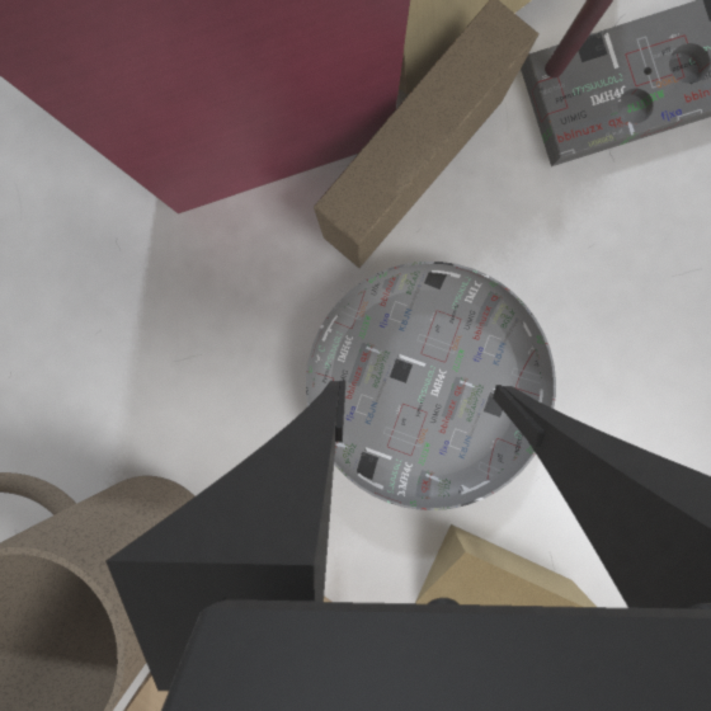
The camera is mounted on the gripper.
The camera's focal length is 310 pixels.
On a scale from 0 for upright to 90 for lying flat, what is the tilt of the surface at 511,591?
63°
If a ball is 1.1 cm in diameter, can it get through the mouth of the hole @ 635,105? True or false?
True
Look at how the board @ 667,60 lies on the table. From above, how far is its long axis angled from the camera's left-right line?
17°
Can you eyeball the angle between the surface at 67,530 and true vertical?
0°
